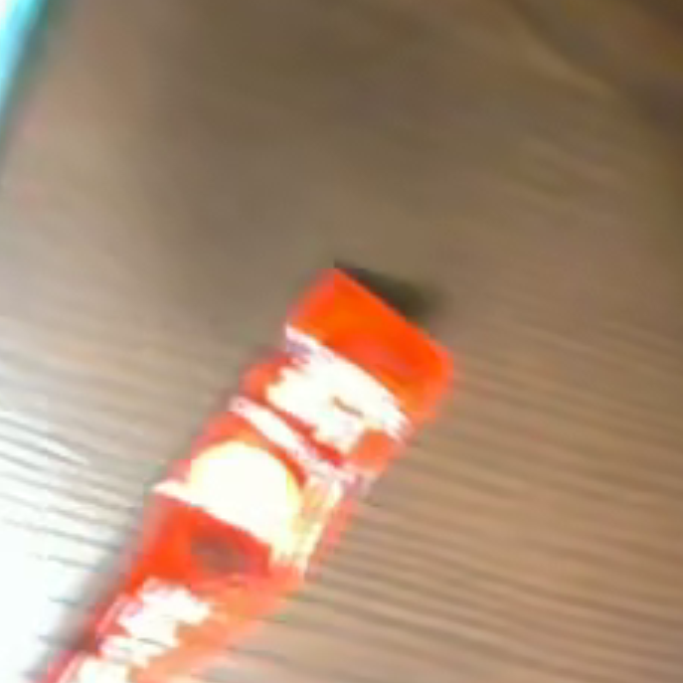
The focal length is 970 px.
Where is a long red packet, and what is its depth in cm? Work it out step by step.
Location: (338, 395)
Opposite edges: (147, 510), (272, 608)
Size in pixels = √((272 − 147)² + (608 − 510)²) = 159 px
Physical size ≈ 3.7 cm
Distance from the camera = focal length × physical size / size in pixels = 970 × 3.7 / 159 = 22.6 cm
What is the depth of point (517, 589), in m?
0.24
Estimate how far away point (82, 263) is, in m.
0.21
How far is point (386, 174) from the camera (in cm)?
22.3
